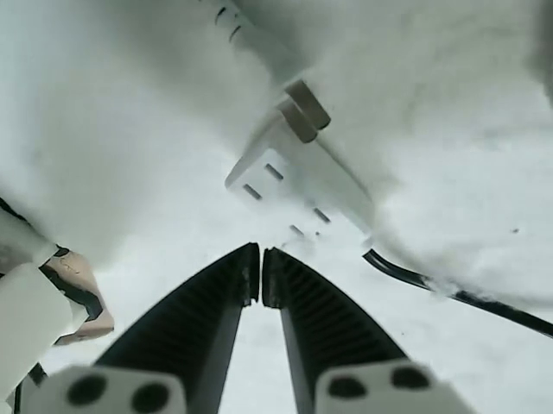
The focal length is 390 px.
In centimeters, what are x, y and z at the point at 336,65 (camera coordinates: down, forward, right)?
(-4.4, 12.7, 2.1)

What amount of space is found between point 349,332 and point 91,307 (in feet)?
0.642

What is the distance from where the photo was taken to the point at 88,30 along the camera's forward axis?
14.1cm

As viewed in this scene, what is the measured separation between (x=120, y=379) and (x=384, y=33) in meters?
0.114

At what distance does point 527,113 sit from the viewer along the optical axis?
12.1 centimetres

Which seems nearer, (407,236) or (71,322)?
(407,236)

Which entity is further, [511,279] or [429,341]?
[429,341]

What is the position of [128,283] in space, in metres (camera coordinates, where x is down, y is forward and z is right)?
(0.045, 0.216, -0.079)

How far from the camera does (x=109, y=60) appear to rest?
0.480 feet

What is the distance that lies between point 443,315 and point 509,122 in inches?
3.57

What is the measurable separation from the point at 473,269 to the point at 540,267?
2.3 cm

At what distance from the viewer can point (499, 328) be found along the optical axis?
17.0cm

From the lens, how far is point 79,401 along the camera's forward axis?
0.069 metres

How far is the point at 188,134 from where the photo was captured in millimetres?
155

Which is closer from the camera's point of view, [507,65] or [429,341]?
[507,65]

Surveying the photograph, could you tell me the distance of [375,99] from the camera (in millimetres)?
130

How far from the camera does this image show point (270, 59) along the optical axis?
0.431ft
